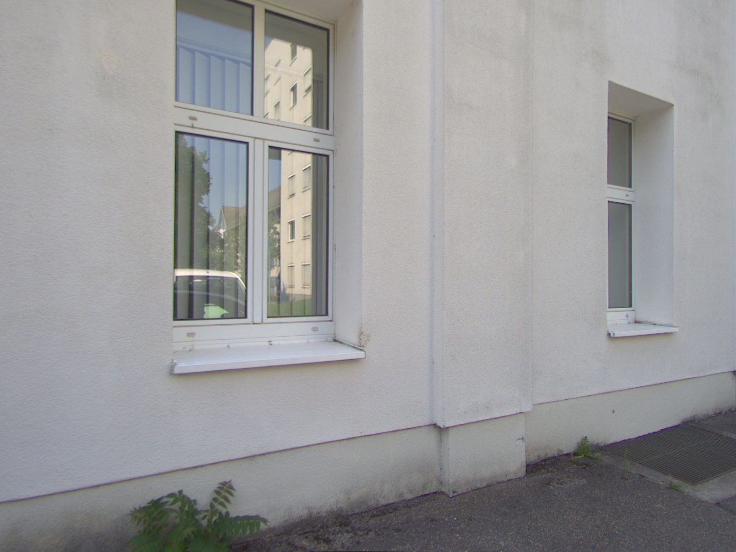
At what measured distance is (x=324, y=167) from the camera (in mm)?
3243

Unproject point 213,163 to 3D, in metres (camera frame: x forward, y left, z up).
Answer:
(3.38, 1.16, 0.81)

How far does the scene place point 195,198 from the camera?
11.0 ft

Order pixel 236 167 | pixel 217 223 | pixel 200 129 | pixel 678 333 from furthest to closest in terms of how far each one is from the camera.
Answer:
pixel 678 333
pixel 217 223
pixel 236 167
pixel 200 129

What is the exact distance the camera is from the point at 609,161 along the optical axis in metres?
5.46

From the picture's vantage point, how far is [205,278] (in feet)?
10.9

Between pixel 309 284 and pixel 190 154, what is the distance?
1306 mm

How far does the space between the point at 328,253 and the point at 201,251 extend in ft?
3.08

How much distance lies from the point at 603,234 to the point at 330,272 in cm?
387

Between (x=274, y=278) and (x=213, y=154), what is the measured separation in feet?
3.31

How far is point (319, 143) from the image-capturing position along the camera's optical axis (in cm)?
326

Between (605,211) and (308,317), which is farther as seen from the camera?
(605,211)

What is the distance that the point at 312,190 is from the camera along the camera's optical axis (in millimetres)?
3780

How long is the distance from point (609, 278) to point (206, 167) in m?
4.65

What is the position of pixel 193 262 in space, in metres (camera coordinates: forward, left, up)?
(3.30, 1.28, 0.09)

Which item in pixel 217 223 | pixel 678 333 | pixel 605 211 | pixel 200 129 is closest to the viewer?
pixel 200 129

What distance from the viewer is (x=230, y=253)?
3.38m

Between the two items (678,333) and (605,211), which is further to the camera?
(605,211)

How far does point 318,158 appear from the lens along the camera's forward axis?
3.37 m

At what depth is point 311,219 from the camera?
3766mm

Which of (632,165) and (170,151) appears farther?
(632,165)

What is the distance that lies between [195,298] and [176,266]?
26cm

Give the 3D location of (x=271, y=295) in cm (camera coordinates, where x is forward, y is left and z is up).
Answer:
(356, 77, -15)
